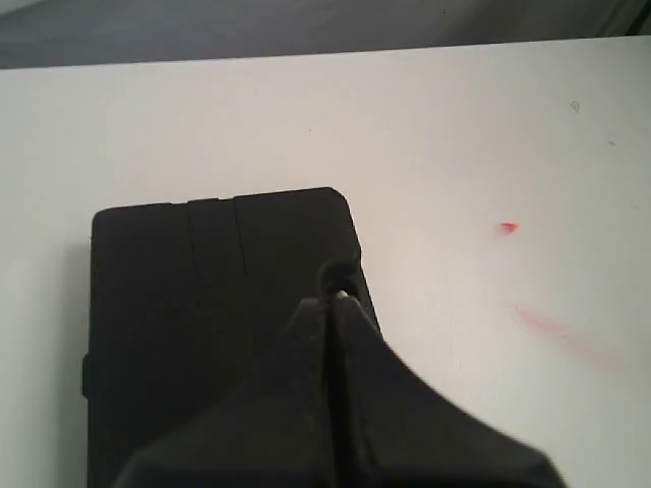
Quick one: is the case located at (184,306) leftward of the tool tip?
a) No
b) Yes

b

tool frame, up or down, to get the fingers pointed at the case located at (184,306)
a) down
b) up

a

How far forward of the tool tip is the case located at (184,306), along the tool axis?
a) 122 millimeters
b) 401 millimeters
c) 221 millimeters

c

